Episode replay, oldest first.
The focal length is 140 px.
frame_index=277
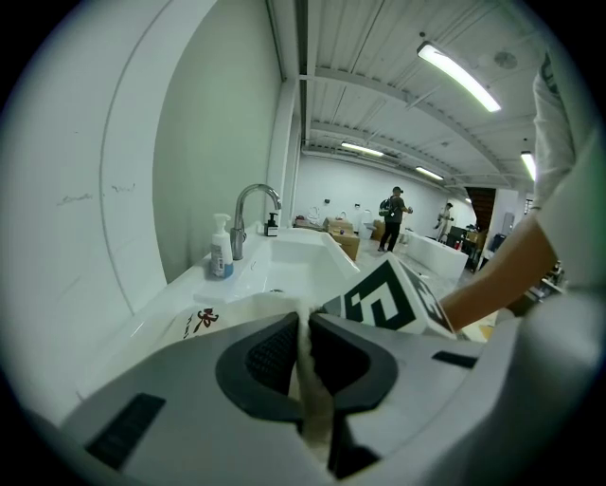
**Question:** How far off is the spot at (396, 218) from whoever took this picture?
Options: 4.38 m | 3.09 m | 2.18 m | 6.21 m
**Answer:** 3.09 m

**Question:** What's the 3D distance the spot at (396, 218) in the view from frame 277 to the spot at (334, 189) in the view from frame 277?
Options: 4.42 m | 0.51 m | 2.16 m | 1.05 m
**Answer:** 2.16 m

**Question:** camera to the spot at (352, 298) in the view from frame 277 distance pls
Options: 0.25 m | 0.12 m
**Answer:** 0.12 m

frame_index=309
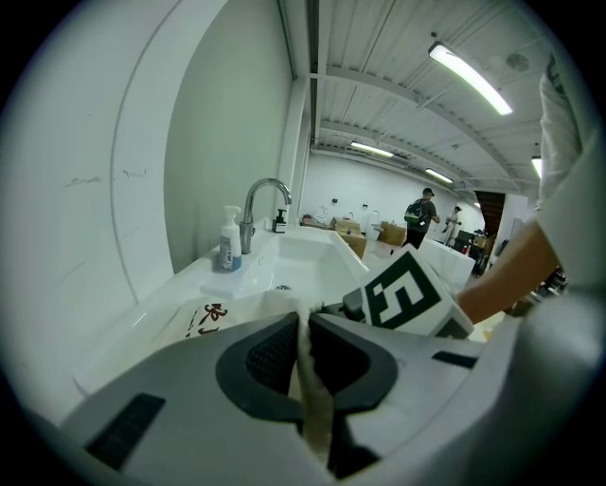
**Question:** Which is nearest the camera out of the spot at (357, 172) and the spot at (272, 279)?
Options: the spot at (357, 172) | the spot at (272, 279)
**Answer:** the spot at (272, 279)

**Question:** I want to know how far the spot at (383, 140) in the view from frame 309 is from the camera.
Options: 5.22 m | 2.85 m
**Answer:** 2.85 m

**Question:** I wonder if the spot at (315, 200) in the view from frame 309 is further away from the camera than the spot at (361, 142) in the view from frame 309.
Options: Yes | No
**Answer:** Yes

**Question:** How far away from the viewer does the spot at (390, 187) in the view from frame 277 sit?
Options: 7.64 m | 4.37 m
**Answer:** 4.37 m

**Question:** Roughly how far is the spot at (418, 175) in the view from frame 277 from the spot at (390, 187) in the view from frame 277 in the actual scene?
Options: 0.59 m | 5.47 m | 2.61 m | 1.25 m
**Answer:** 1.25 m

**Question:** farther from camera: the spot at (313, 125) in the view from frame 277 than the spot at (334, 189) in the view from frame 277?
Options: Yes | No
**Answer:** No

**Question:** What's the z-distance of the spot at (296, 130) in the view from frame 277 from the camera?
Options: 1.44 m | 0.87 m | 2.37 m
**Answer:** 2.37 m

